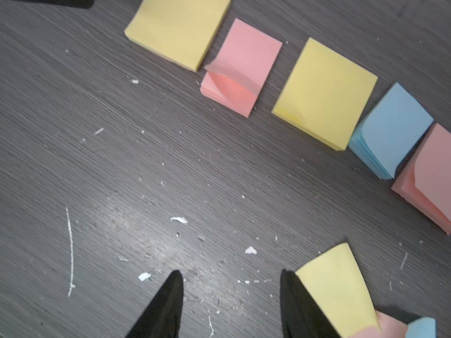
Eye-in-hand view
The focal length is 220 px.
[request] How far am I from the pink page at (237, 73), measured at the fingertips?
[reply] Approx. 167 mm.
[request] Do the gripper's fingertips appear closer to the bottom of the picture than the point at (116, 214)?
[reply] Yes.
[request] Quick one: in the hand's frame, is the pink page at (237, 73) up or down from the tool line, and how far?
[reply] 57 mm up.
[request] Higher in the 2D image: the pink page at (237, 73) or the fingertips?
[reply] The pink page at (237, 73).
